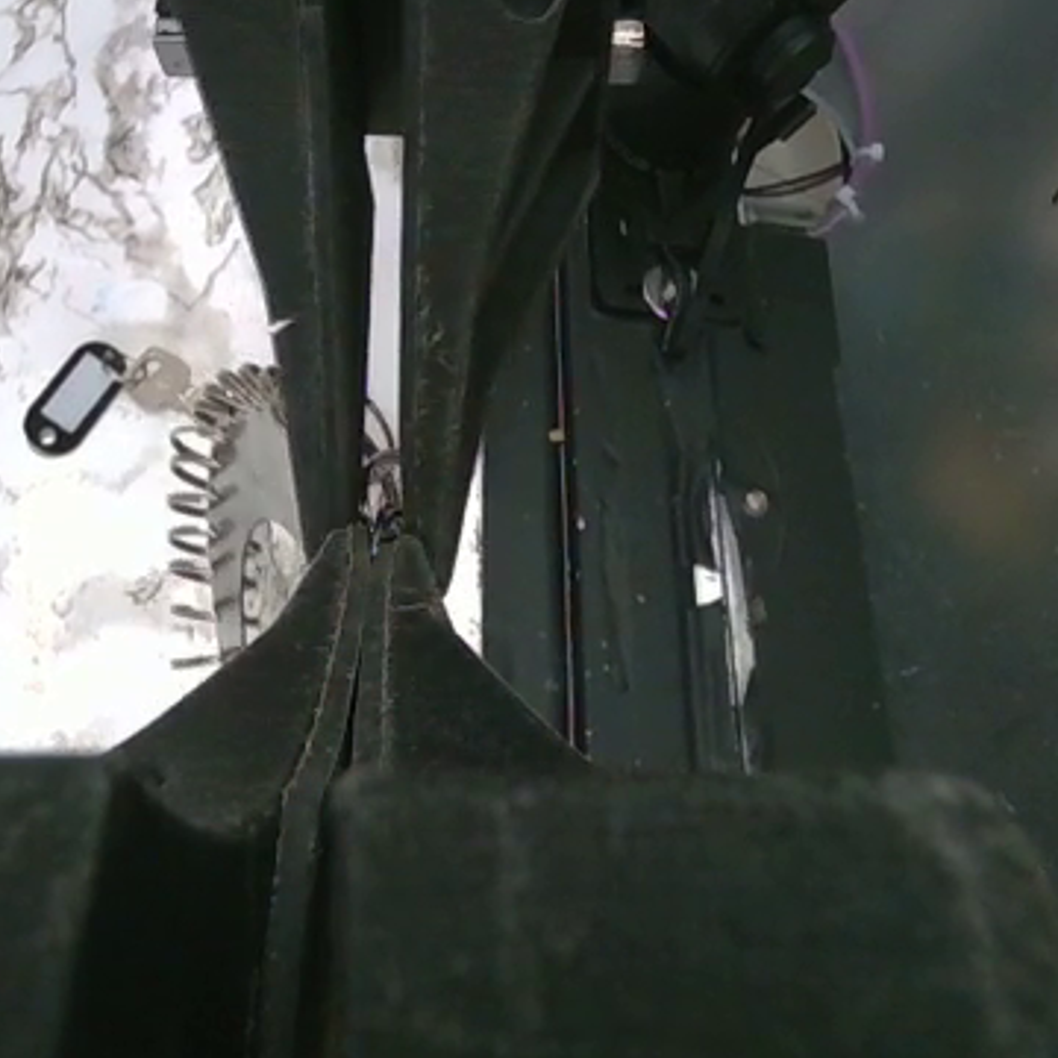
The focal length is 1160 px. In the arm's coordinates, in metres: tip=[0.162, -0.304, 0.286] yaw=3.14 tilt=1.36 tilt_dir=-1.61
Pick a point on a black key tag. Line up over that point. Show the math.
Black key tag: pixel (86, 383)
Going straight down, the gripper lands at: (259, 834)
Offset right in the image ≈ -0.076 m
Offset up in the image ≈ 0.159 m
Image right, in the arm's axes = (cos(yaw), sin(yaw)) = (cos(3.14), sin(3.14)) = (-1.000, 0.002)
Image up, in the arm's axes = (-sin(yaw), cos(yaw)) = (-0.002, -1.000)
Move = offset right × image right + offset up × image up = -0.076 × (-1.000, 0.002) + 0.159 × (-0.002, -1.000) = (0.076, -0.159) m
Goal = tip + move = (0.162, -0.304) + (0.076, -0.159) = (0.238, -0.463) m
Length of the move = √(0.076² + (-0.159)²) = 0.176 m
Lined up before moving (within 0.02 m)? 0.176 ≥ 0.02, so no
